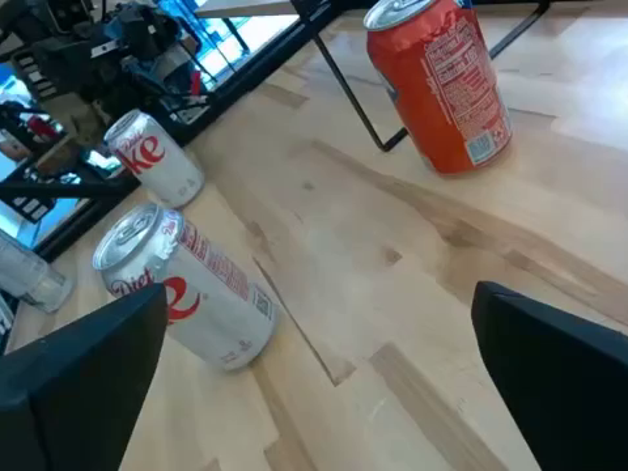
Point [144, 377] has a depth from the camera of 89 mm.
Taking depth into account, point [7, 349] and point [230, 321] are 490 mm apart.
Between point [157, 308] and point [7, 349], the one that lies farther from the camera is point [7, 349].
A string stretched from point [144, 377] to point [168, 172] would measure 461 mm.
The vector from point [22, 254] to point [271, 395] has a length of 469 mm.
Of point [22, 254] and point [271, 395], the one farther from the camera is point [22, 254].
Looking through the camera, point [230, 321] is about 280 mm away.
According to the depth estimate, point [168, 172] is 513 mm from the camera.
